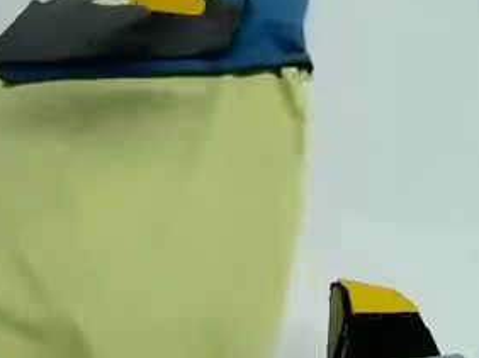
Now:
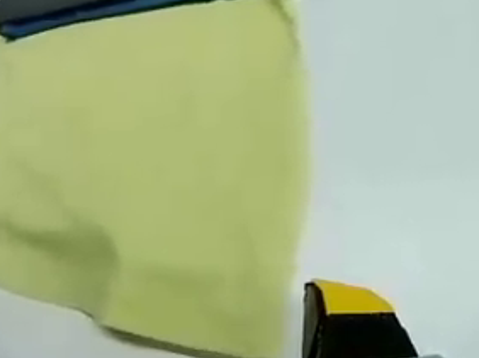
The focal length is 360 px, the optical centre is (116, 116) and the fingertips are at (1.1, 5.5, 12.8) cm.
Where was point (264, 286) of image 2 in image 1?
out of view
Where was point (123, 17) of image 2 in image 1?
[124, 81]
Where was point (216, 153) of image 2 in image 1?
[199, 262]
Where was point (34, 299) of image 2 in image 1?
out of view
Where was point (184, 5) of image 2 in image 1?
[189, 77]
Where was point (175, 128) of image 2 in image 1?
[162, 227]
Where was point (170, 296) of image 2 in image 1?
out of view
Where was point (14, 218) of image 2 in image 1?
out of view
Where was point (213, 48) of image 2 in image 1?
[212, 137]
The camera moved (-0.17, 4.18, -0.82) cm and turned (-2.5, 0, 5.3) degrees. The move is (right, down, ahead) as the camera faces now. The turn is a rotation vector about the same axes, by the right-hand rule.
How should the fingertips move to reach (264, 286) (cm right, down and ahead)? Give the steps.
Same point in image 1: out of view, so can't triangulate
Estimated depth ≈ 12.3 cm
Right of the camera ≈ 5.9 cm
Down from the camera ≈ 6.7 cm
Offset = (right, down, depth) − fingertips = (5.9, 6.7, 12.3) − (1.1, 5.5, 12.8) = (4.8, 1.2, -0.5) cm
If I closed now, would that point be between the fingertips? maybe
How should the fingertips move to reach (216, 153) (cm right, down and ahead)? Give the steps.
Same point in image 1: (199, 262)
Lens distortion: too large to triangulate
Estimated depth ≈ 17.3 cm
Right of the camera = (x − centre x) × depth / focal length = (216 − 116) × 17.3 / 360 = 4.8 cm
Down from the camera = (y − centre y) × depth / focal length = (153 − 116) × 17.3 / 360 = 1.8 cm
Offset = (right, down, depth) − fingertips = (4.8, 1.8, 17.3) − (1.1, 5.5, 12.8) = (3.7, -3.7, 4.5) cm
If I closed now, would that point be between the fingertips? no
